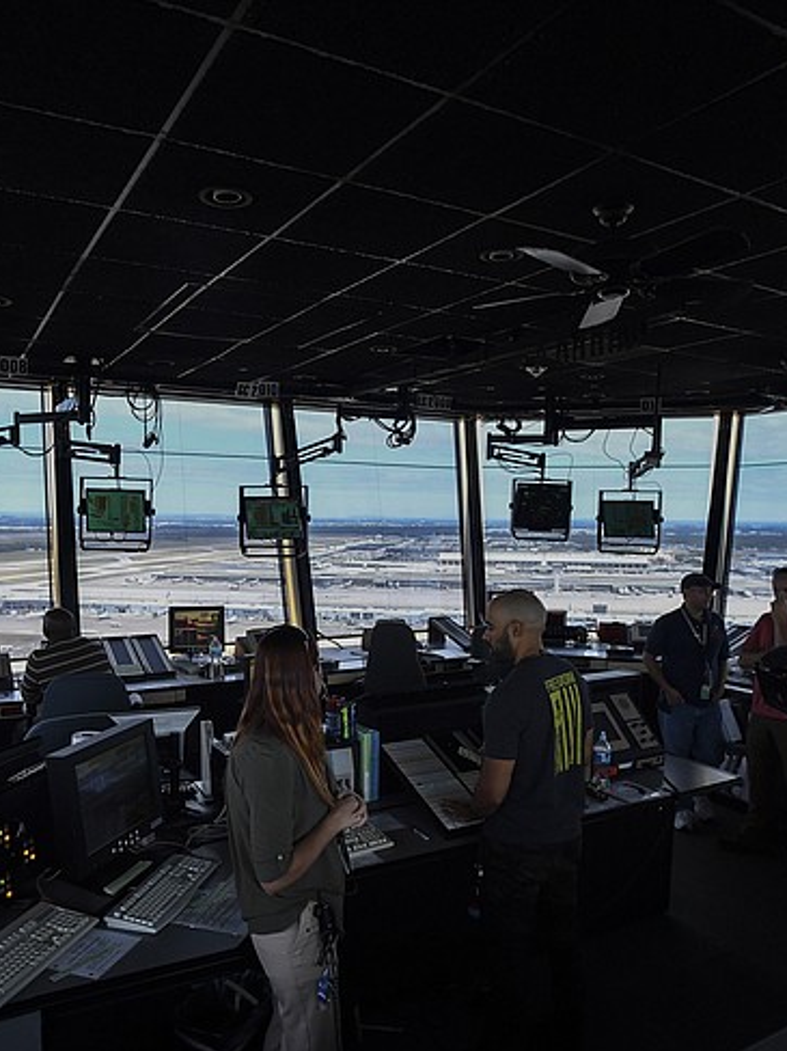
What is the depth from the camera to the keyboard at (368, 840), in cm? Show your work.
Opposite edges: (343, 844), (388, 833)
Physical span parallel to the image plane ~ 17.2 cm
Apparent span = sqrt((388 - 343)**2 + (844 - 833)**2) = 46 px
Focal length ~ 810 px
Distance from the camera = focal length * physical span / apparent span = 810 * 17.2 / 46 = 302.9 cm
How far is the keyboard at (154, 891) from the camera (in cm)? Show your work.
Opposite edges: (123, 931), (204, 856)
Physical span parallel to the image plane ~ 34.6 cm
Apparent span = sqrt((204 - 123)**2 + (931 - 856)**2) = 110 px
Distance from the camera = focal length * physical span / apparent span = 810 * 34.6 / 110 = 254.8 cm
